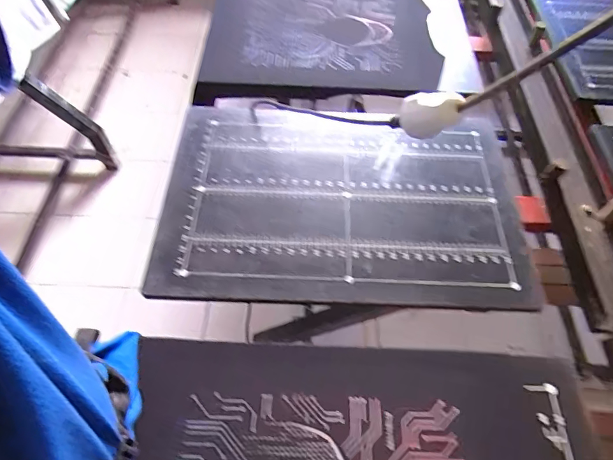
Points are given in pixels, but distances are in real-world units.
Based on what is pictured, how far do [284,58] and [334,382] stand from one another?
0.72 metres

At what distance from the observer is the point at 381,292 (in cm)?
61.7

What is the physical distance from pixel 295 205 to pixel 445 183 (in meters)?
0.27

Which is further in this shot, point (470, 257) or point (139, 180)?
point (139, 180)

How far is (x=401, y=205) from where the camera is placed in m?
0.71

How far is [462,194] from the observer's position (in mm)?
732

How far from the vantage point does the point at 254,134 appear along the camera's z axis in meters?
0.81

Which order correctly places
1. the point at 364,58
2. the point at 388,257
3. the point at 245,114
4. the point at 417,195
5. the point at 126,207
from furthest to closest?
the point at 126,207
the point at 364,58
the point at 245,114
the point at 417,195
the point at 388,257

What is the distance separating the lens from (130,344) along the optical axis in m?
0.56

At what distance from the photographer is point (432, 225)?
2.282 feet

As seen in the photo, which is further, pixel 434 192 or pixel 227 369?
pixel 434 192

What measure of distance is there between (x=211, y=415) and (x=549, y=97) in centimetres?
83.4

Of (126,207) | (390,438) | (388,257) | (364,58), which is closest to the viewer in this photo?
(390,438)

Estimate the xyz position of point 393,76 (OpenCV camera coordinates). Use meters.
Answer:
(0.197, -0.348, 0.935)

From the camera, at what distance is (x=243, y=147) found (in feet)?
2.59

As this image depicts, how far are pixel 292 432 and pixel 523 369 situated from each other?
0.32 m

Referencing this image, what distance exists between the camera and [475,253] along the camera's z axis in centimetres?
66.2

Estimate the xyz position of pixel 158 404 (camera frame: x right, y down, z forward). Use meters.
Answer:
(-0.188, 0.222, 0.525)

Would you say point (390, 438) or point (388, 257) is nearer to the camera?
point (390, 438)

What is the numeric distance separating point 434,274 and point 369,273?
0.332ft

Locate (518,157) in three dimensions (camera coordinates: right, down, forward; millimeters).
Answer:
(1024, -349, 1996)

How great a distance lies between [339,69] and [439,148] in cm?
30.2

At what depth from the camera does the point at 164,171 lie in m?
1.99
